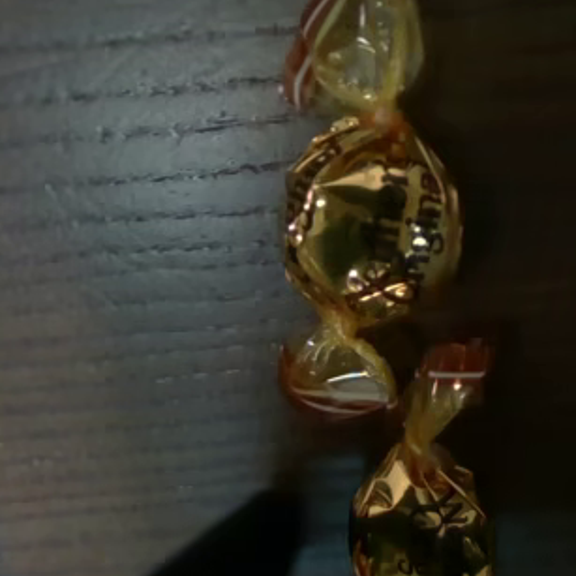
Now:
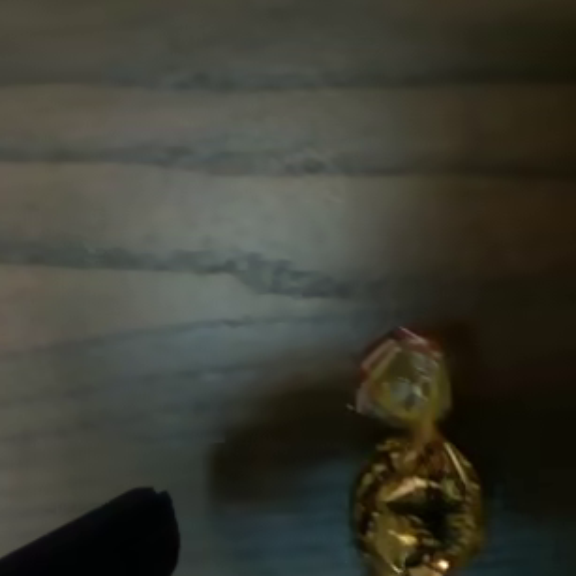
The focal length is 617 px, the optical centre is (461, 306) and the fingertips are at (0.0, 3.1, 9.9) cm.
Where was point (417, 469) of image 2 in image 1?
[372, 154]
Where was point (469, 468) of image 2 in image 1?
[442, 168]
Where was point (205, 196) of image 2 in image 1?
out of view
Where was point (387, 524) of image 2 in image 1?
[328, 222]
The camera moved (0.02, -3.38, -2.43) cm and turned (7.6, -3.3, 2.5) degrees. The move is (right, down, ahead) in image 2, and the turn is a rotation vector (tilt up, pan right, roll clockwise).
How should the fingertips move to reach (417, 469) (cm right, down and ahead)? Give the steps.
Same point in image 1: (372, 154)
Lens distortion: small
With the camera's turn undone = (372, 154) rotated by (-7.6, 3.3, -2.5) degrees = (405, 242)
Shift in y = 242 - 469 = -227 px
Pixels from centre = 242 - 306 = -64 px
Depth = (focal length · move down - pixels from centre · move ahead) / shift = (617 · (-3.38) - (-64) · (-2.43)) / (-227) = (-2085.46 - 155.52) / (-227) = -2240.98 / (-227) = 9.9 cm
Right of the camera = (x - centre x) · depth / focal length = (417 - 461) · 9.9 / 617 = -0.7 cm
Down from the camera = (y - centre y) · depth / focal length = (469 - 306) · 9.9 / 617 = 2.6 cm
From the fingertips = (right, down, depth) - fingertips = (-0.7, 2.6, 9.9) - (0.0, 3.1, 9.9) = (-0.7, -0.5, 0.0) cm
Is that point where the fingertips would close? yes
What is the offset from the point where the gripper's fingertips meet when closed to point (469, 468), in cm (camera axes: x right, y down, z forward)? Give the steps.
Same point in image 1: (442, 168)
Lens distortion: small
With the camera's turn undone = (442, 168) rotated by (-7.6, 3.3, -2.5) degrees = (473, 252)
Shift in y = 252 - 468 = -216 px
Pixels from centre = 252 - 306 = -54 px
Depth = (focal length · move down - pixels from centre · move ahead) / shift = (617 · (-3.38) - (-54) · (-2.43)) / (-216) = (-2085.46 - 131.22) / (-216) = -2216.68 / (-216) = 10.3 cm
Right of the camera = (x - centre x) · depth / focal length = (469 - 461) · 10.3 / 617 = 0.1 cm
Down from the camera = (y - centre y) · depth / focal length = (468 - 306) · 10.3 / 617 = 2.7 cm
From the fingertips = (right, down, depth) - fingertips = (0.1, 2.7, 10.3) - (0.0, 3.1, 9.9) = (0.1, -0.4, 0.4) cm
Is that point where the fingertips would close? yes
